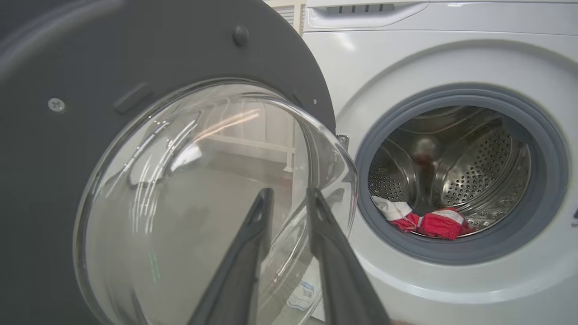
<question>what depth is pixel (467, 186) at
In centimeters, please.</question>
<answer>Somewhere near 69.5 cm.</answer>
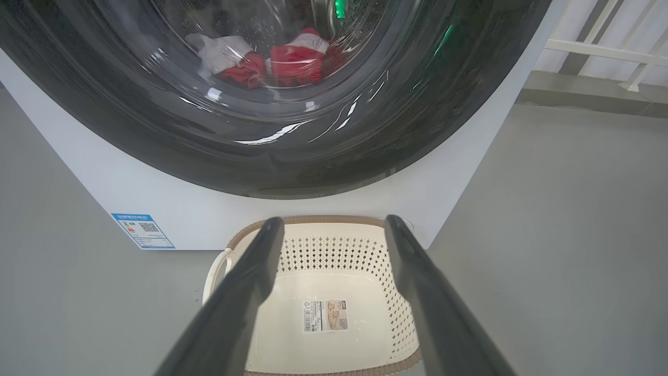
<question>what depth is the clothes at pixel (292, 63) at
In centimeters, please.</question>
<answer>Somewhere near 34.0 cm.</answer>
